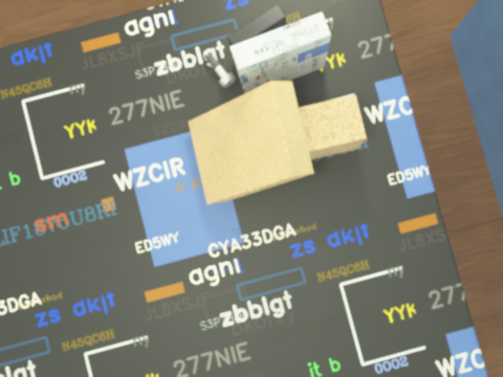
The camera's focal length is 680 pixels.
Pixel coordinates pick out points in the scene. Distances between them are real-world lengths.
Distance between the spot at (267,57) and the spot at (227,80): 149 millimeters
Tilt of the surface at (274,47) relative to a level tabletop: 0°
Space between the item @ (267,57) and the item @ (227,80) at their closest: 5 millimeters
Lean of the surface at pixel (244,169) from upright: 43°
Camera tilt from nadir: 5°
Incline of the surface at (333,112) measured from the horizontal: 0°
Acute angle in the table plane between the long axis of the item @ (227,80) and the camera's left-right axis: 52°
